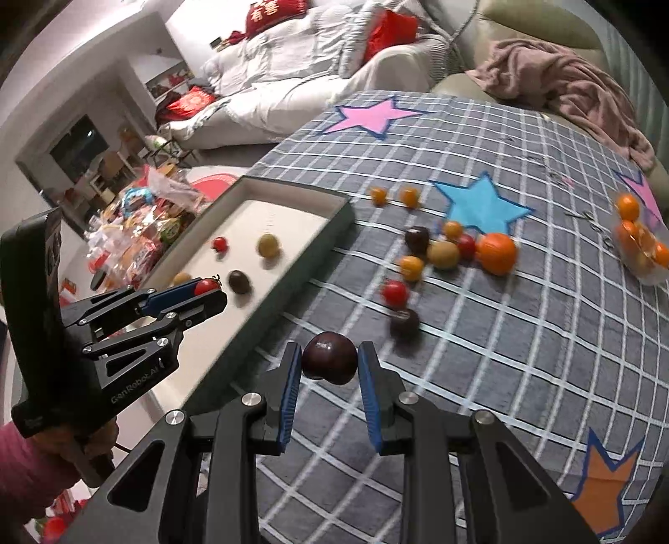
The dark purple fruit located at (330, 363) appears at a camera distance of 12.0 centimeters.
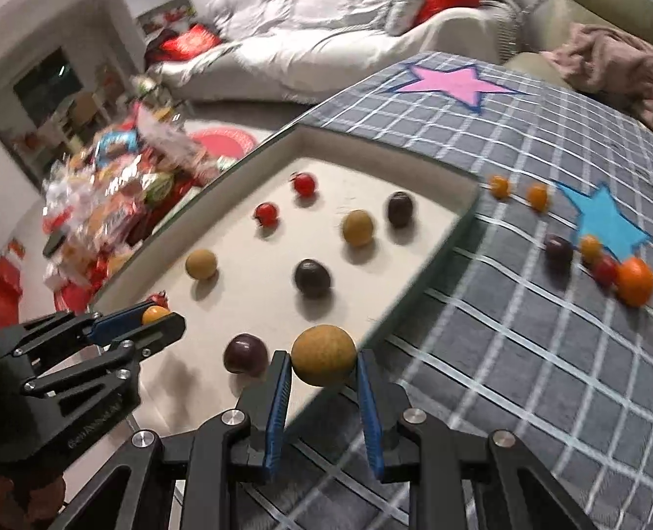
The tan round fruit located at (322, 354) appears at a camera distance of 11.0 centimeters.
